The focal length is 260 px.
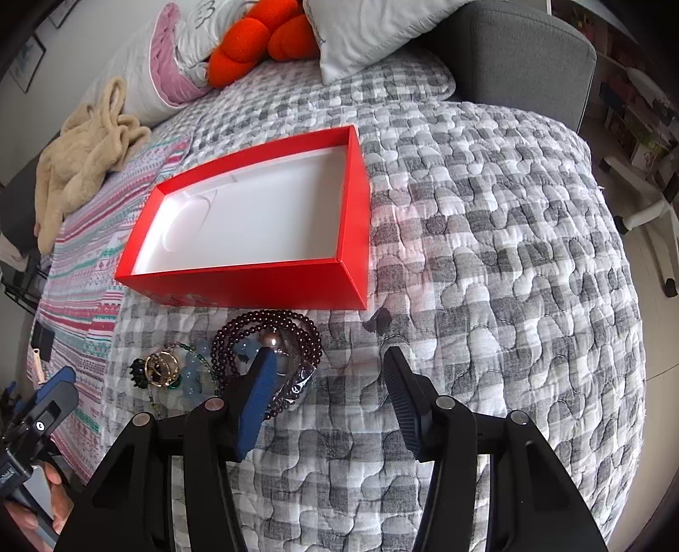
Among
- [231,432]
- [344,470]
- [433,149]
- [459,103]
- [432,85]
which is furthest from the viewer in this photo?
[432,85]

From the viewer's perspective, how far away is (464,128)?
7.25 inches

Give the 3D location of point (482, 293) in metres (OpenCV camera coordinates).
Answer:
(0.085, 0.004, 0.130)

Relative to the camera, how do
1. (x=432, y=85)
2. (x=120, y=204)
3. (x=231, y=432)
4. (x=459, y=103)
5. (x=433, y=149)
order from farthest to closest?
(x=120, y=204)
(x=432, y=85)
(x=459, y=103)
(x=433, y=149)
(x=231, y=432)

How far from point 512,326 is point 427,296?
0.173 feet

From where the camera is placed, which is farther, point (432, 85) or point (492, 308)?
point (432, 85)

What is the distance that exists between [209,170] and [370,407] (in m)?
0.194

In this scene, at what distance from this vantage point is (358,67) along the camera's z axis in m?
0.285

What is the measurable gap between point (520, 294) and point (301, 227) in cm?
13.1

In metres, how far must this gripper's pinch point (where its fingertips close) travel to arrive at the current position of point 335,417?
0.033

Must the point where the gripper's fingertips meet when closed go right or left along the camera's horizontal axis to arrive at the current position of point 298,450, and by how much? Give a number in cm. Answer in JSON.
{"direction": "left", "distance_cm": 2.0}

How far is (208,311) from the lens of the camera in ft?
0.590

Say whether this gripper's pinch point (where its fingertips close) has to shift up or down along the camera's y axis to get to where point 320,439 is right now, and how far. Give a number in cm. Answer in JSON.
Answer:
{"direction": "down", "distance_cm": 4.5}

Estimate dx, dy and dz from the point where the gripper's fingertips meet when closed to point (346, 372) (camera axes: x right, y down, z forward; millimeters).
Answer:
(6, 9, 5)

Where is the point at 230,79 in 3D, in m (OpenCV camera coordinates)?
(-0.268, -0.548, 0.486)

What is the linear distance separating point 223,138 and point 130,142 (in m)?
0.531

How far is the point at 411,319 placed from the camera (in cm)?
13.7

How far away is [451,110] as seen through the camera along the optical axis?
0.197 metres

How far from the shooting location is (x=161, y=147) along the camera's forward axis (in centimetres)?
47.0

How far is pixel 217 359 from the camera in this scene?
0.486 feet

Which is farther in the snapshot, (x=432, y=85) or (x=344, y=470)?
(x=432, y=85)

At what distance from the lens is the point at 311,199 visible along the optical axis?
5.51 inches

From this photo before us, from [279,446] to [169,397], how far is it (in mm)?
98

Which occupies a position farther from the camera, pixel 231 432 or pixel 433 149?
pixel 433 149

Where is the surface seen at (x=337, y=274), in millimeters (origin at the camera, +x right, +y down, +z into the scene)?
(2, -5, 105)

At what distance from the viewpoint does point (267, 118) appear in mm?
311

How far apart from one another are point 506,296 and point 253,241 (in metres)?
0.148
